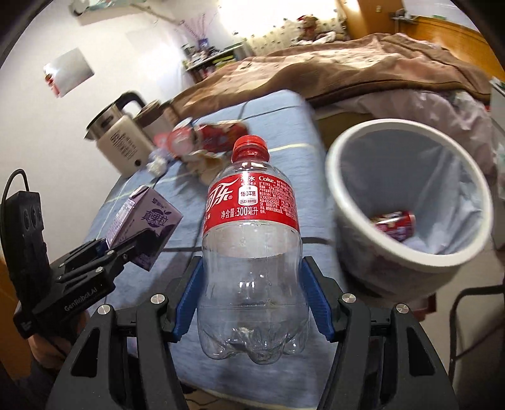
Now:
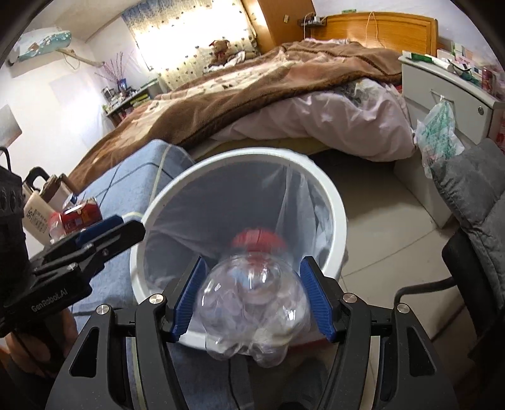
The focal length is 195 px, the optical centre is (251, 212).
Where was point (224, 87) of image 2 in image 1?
[334, 61]
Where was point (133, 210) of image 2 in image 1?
[305, 142]
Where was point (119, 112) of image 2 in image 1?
[200, 68]
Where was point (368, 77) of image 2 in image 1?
[467, 91]
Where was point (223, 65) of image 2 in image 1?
[313, 41]
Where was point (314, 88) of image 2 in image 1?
[427, 87]
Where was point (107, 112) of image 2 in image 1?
[187, 67]
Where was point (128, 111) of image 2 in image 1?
[210, 69]
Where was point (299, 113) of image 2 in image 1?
[414, 105]
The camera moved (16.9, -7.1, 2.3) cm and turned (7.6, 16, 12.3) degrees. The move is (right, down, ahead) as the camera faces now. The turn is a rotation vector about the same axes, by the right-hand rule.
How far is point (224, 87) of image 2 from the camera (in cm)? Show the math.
Match in image 1: (334, 61)
Lens distortion: too large to triangulate
Depth by eye ≈ 79.8 cm
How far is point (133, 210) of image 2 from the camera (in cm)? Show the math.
Match in image 1: (305, 142)
Lens distortion: too large to triangulate
Depth by eye ≈ 27.2 cm
